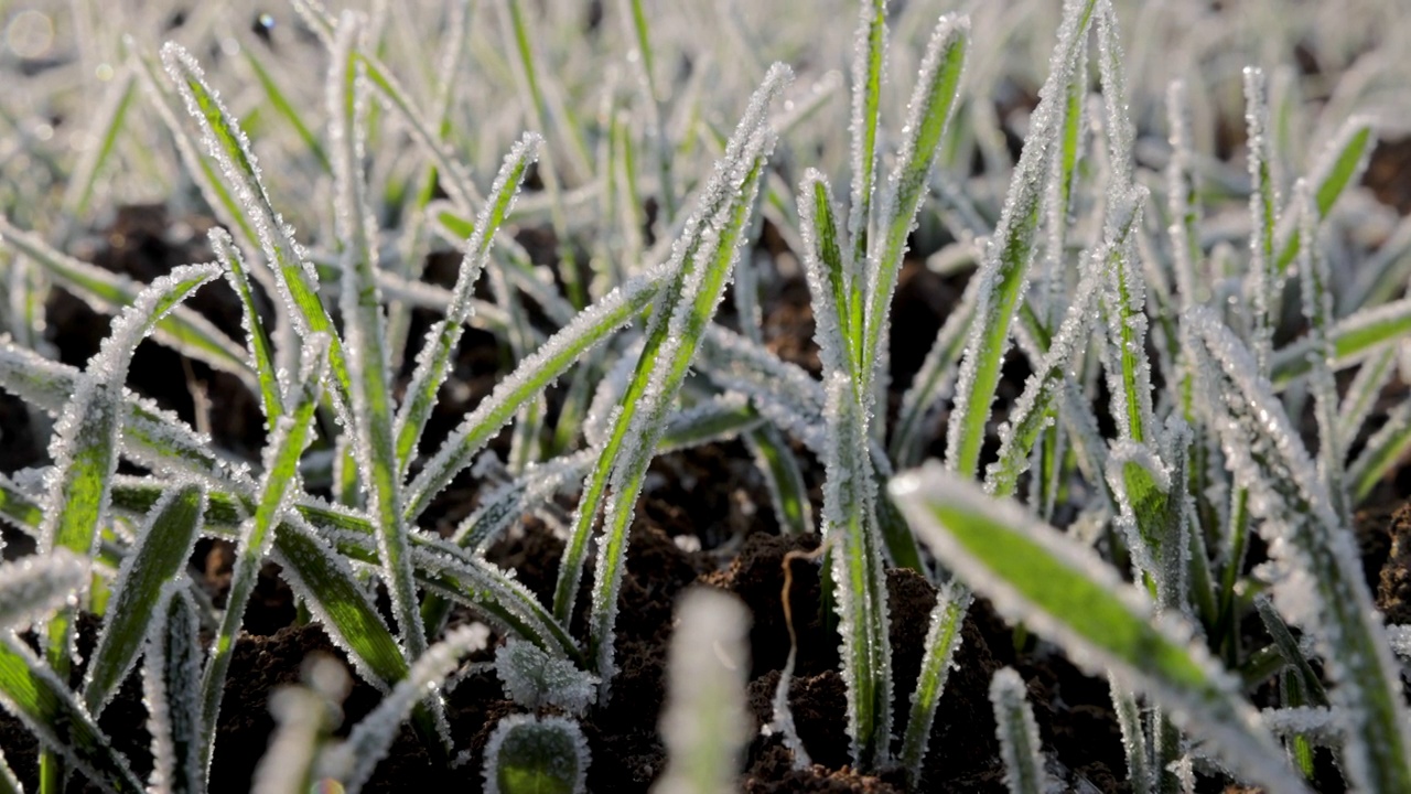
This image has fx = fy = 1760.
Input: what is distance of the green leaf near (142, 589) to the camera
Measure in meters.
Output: 0.250 m
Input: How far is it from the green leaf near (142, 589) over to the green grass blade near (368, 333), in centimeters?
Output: 5.4 cm
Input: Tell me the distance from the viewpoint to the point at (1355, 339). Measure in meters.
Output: 0.353 m
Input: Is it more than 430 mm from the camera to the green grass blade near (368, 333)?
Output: no
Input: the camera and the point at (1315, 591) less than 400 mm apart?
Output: yes
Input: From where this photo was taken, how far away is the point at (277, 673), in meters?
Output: 0.277 m
